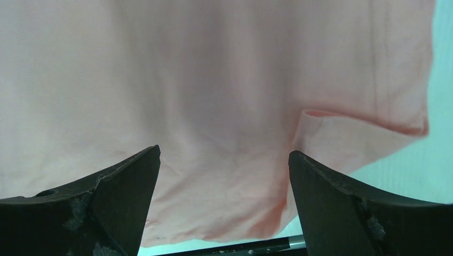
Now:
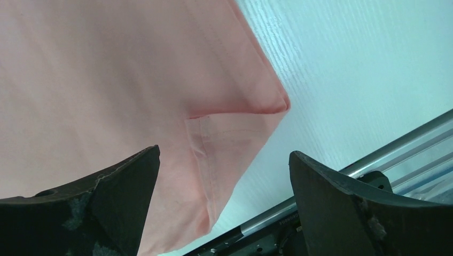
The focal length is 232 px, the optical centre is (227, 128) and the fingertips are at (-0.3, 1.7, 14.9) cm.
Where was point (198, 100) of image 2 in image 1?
[322, 98]
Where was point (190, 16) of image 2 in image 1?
out of view
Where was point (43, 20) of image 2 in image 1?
out of view
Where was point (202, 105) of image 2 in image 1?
[323, 103]
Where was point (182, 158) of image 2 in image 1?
[270, 151]
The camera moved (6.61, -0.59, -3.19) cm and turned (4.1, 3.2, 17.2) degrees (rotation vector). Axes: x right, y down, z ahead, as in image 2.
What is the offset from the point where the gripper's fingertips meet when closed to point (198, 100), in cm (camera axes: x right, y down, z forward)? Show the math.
Same point in image 1: (322, 98)
Lens distortion: small
Without the rotation = (322, 98) rotated by (-4.1, -3.2, -17.2) degrees = (296, 91)
Shift in x = 296 − 198 = 98 px
Pixels from centre = 296 − 227 = 69 px
Depth = (focal length × move right − pixels from centre × move ahead) / shift = (232 × 6.61 − 69 × (-3.19)) / 98 = (1533.52 − (-220.11)) / 98 = 1753.63 / 98 = 17.9 cm
Right of the camera = (x − centre x) × depth / focal length = (198 − 227) × 17.9 / 232 = -2.2 cm
Down from the camera = (y − centre y) × depth / focal length = (100 − 128) × 17.9 / 232 = -2.2 cm
Offset = (right, down, depth) − fingertips = (-2.2, -2.2, 17.9) − (-0.3, 1.7, 14.9) = (-1.9, -3.9, 3.0) cm
Would closing now pinch that exact spot? no
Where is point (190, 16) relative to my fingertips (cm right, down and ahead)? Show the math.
Same point in image 1: out of view, so can't triangulate
Depth ≈ 15.3 cm
Right of the camera = (x − centre x) × depth / focal length = (190 − 227) × 15.3 / 232 = -2.4 cm
Down from the camera = (y − centre y) × depth / focal length = (16 − 128) × 15.3 / 232 = -7.4 cm
Offset = (right, down, depth) − fingertips = (-2.4, -7.4, 15.3) − (-0.3, 1.7, 14.9) = (-2.1, -9.1, 0.4) cm
Would closing now pinch that exact spot? no
